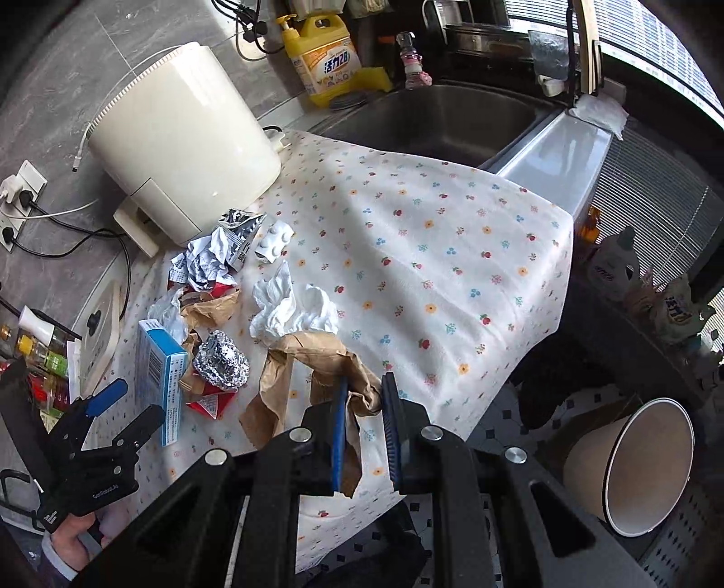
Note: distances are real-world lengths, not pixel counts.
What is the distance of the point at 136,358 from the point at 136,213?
0.880 ft

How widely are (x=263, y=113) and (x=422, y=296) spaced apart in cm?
55.8

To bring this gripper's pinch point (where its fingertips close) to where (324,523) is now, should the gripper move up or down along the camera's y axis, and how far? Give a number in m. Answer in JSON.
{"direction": "down", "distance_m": 0.122}

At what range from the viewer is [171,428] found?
197 millimetres

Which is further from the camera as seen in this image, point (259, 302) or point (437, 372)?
point (259, 302)

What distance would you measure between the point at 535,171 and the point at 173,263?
40.1 centimetres

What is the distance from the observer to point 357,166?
295 millimetres

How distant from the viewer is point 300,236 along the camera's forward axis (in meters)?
0.283

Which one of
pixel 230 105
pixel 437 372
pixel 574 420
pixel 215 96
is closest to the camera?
pixel 437 372

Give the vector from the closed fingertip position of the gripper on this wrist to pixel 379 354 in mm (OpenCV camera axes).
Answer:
(11, -6, 63)

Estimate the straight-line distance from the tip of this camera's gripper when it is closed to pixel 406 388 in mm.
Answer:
54

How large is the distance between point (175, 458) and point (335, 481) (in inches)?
9.58

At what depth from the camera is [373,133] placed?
481 mm

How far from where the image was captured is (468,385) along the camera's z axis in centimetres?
17.5

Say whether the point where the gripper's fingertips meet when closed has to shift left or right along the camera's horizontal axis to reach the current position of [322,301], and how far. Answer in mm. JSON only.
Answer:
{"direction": "left", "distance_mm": 31}

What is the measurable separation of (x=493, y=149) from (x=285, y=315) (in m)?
0.508

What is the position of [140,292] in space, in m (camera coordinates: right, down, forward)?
(-0.375, -0.030, 0.360)

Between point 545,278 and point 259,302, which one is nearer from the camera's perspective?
point 545,278

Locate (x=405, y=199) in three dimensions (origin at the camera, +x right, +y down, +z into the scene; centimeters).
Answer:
(4.0, -10.3, 24.3)

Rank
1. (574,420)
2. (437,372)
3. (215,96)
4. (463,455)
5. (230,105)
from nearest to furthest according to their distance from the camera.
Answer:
(463,455)
(437,372)
(215,96)
(230,105)
(574,420)

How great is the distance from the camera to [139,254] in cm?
41.0

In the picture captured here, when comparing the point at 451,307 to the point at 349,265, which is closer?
the point at 451,307

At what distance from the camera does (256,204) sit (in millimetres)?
345

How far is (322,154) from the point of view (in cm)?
33.1

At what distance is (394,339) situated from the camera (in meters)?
0.193

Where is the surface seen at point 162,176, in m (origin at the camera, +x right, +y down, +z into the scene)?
(-0.237, -0.159, 0.239)

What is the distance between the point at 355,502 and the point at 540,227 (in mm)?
263
